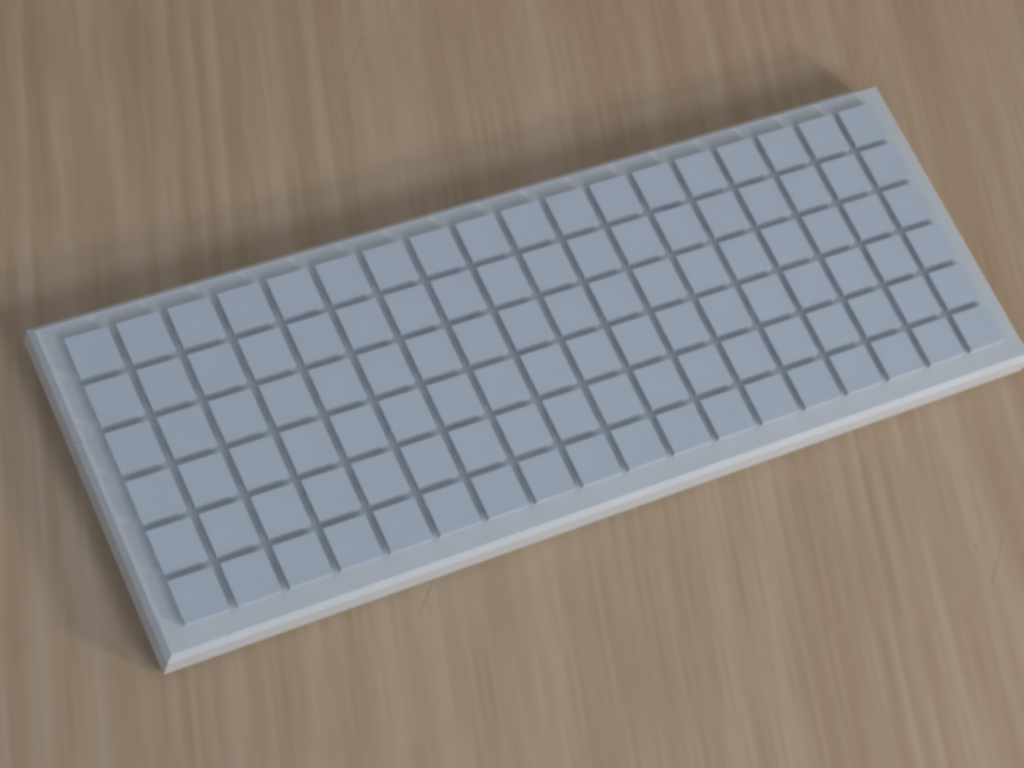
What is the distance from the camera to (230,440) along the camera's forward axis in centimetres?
84.4

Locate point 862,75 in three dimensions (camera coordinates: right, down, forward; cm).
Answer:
(14.3, -12.6, 100.5)

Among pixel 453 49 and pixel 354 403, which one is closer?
pixel 354 403

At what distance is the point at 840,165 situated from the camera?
960 mm

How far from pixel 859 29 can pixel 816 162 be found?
0.275 ft

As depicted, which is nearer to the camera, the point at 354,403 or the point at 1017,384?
the point at 354,403

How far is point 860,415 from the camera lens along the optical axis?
0.916 meters

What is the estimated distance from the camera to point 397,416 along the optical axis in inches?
34.00

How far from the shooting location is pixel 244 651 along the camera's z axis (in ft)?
2.720

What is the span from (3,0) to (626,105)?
9.56 inches

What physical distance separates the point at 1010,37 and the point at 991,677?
290mm

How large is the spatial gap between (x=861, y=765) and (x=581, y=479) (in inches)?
5.55

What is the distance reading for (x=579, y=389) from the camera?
88.7cm

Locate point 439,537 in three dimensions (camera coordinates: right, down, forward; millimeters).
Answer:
(-25, 53, 849)

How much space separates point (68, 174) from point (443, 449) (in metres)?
0.172

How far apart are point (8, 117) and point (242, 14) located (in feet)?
0.336

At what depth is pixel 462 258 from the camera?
0.899 meters

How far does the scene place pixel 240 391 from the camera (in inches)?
33.71

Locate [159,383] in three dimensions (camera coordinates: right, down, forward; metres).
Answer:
(-0.121, 0.000, 0.847)

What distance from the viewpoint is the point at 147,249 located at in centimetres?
88.8
